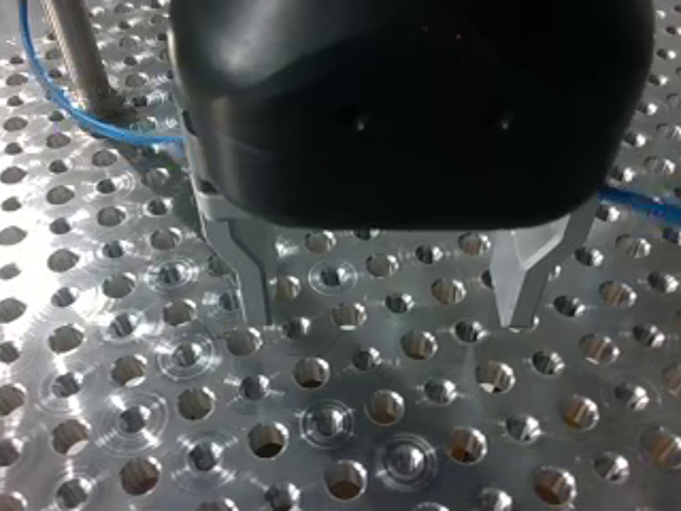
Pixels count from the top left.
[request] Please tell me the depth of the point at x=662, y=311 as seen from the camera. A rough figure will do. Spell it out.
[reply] Seventeen centimetres.
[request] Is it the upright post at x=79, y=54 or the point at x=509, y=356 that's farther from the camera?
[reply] The upright post at x=79, y=54.
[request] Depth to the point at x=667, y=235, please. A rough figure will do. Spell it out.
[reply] Nineteen centimetres.
